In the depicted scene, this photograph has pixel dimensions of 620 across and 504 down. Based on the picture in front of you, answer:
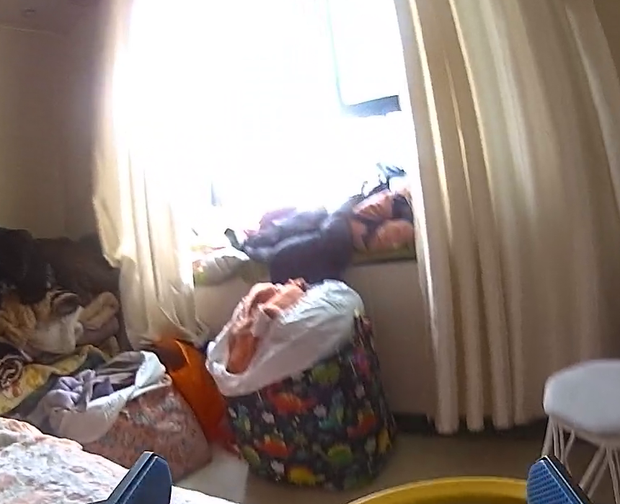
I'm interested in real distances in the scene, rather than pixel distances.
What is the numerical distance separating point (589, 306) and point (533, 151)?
47.9 centimetres

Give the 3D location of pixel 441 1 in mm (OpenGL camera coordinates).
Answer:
(388, 827, -1213)

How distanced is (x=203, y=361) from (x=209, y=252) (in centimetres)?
51.2

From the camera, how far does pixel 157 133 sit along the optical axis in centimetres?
187.8

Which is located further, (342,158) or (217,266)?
(342,158)

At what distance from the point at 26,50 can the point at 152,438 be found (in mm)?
2701

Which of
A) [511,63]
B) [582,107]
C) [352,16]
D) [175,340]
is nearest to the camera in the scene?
[582,107]

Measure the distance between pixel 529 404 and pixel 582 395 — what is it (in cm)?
62.3

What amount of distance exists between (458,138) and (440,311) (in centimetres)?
51.8

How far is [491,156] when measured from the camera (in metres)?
1.184

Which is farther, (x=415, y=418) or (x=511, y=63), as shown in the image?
(x=415, y=418)

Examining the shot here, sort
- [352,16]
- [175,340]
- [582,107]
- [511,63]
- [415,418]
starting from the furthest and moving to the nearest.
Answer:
[352,16] > [175,340] > [415,418] > [511,63] > [582,107]

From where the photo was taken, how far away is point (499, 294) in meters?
1.197

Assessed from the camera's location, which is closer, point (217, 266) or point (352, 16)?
point (217, 266)

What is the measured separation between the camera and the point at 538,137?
1.145 m

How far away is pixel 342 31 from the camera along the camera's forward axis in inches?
91.24

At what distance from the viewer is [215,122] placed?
8.850 ft

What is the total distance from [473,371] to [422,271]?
0.341m

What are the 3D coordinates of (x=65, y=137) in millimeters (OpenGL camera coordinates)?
(-1582, 810, -2504)

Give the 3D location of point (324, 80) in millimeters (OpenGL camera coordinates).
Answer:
(66, 985, -2394)

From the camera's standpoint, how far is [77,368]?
1683mm

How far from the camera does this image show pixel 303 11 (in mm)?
2441

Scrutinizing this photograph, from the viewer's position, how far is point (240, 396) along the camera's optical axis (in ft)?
4.141
